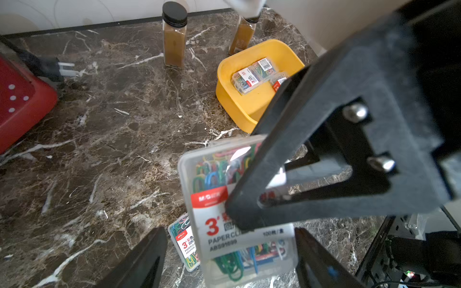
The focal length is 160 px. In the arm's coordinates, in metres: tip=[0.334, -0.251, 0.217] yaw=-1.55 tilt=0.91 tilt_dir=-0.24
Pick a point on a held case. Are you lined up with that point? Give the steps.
Held case: at (224, 199)
Spot straight below the gripper: (228, 235)
Gap right in the picture ≈ -0.011 m
Gap up in the picture ≈ 0.016 m
Picture right, in the arm's axes = (cos(yaw), sin(yaw)) = (cos(-1.55), sin(-1.55)) = (0.021, -1.000)
Picture up, in the arm's axes = (-sin(yaw), cos(yaw)) = (1.000, 0.021)
Move = gap right · picture right + gap up · picture up = -0.011 · (0.021, -1.000) + 0.016 · (1.000, 0.021) = (0.016, 0.011) m
Target = tip + move = (0.334, -0.251) + (0.016, 0.011) = (0.350, -0.240) m
Length of the move = √(0.016² + 0.011²) = 0.019 m
Lined up (within 0.02 m)? 0.019 < 0.02, so yes
